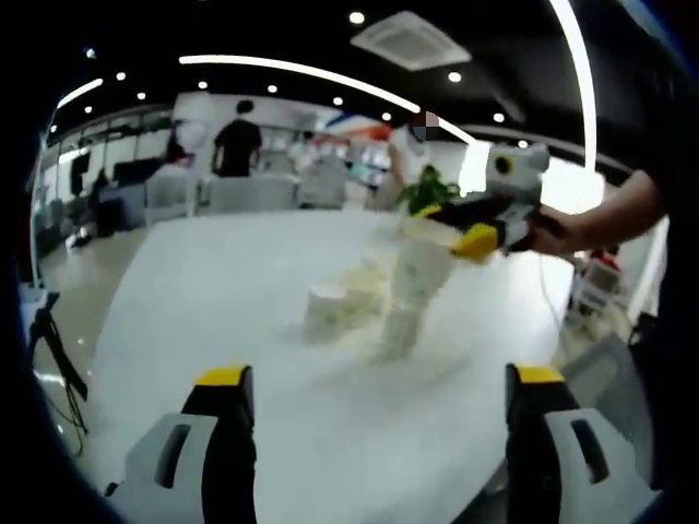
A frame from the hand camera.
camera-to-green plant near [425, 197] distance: 826 millimetres.
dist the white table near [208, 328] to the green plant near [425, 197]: 790 millimetres.
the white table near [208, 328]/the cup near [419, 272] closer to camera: The cup.
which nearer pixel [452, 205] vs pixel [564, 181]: Pixel [452, 205].
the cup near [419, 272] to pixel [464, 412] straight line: 213 millimetres.
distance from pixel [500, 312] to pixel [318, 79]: 5370 millimetres.
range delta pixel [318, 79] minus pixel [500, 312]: 3077 millimetres.
